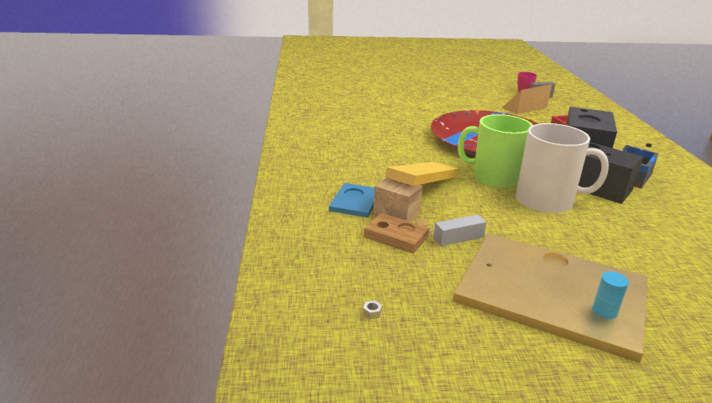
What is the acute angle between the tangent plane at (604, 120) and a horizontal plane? 1 deg
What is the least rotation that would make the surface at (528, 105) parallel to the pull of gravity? 0 deg
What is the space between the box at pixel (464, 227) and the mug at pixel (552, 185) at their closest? 12.1 centimetres
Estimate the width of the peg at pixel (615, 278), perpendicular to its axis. 2.8 centimetres
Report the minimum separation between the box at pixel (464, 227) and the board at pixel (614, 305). 0.7 centimetres
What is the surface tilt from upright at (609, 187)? 0 deg
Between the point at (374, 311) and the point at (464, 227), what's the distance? 20.9 centimetres
